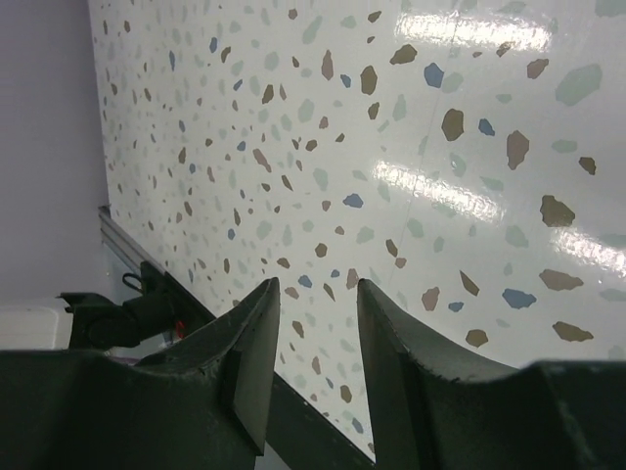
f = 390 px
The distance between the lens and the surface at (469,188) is 9.3 inches.
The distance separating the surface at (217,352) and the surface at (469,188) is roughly 8.0 inches.
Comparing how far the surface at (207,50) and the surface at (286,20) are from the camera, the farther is the surface at (207,50).
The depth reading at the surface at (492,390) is 1.6 inches.
